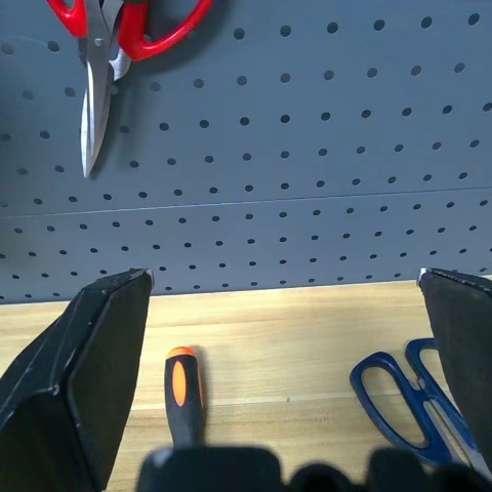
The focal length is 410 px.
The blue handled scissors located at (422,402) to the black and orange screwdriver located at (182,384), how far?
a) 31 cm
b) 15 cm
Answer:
b)
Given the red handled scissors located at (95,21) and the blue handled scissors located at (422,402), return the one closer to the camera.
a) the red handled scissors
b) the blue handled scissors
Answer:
a)
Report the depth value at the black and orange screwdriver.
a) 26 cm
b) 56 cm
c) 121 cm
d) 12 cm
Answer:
a)
